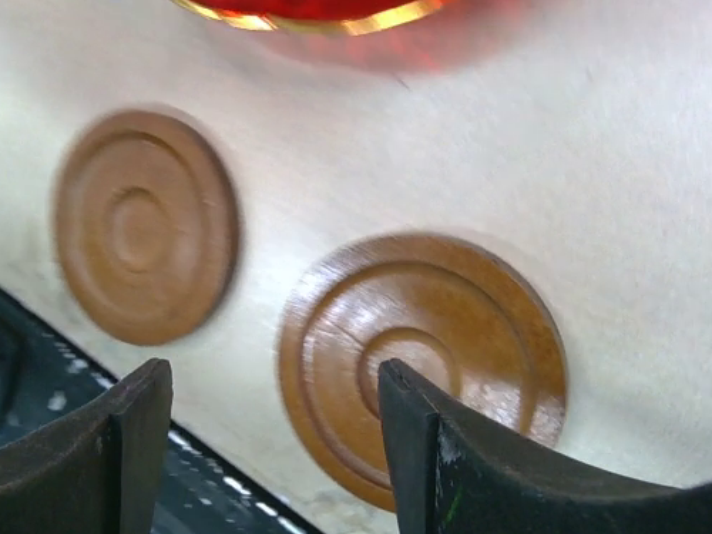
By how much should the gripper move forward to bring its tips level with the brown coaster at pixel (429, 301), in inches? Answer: 1.9 in
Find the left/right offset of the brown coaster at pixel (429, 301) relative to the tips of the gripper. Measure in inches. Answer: right 2.2 in
